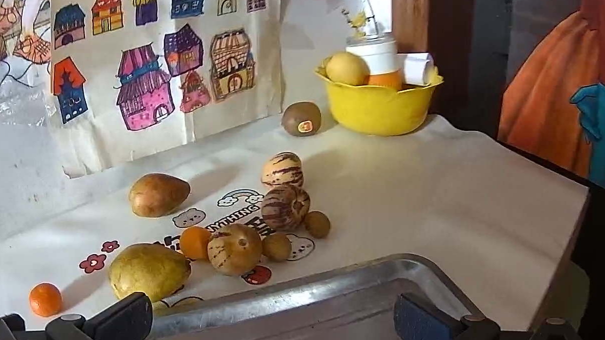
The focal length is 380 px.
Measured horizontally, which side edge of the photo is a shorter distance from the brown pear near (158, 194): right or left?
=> Left.
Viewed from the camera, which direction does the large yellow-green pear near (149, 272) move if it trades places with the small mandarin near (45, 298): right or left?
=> Left.
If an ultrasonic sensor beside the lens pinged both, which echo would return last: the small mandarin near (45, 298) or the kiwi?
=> The kiwi.
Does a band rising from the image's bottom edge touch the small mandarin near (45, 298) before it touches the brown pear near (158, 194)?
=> Yes.
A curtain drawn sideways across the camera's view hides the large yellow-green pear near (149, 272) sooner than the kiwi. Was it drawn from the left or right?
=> Left.
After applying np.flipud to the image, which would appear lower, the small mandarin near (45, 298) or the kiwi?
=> The kiwi.
